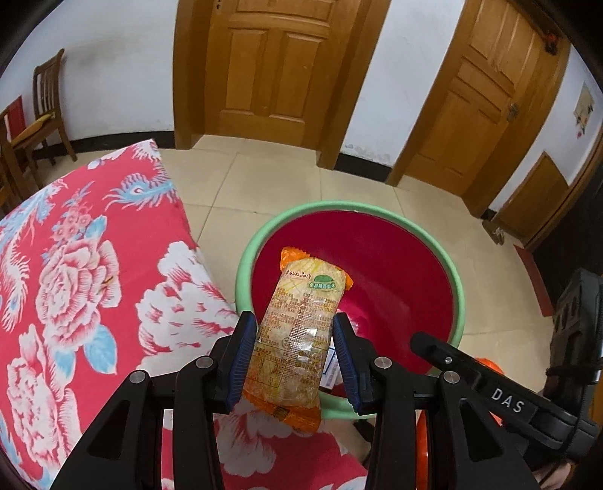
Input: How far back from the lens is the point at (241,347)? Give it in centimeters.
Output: 8.9 centimeters
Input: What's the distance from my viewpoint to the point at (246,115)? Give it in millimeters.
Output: 1222 millimeters
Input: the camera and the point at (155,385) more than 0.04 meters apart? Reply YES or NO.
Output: YES
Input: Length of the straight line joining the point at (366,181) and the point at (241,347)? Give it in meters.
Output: 1.399 meters
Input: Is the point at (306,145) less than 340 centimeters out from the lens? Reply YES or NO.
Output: YES
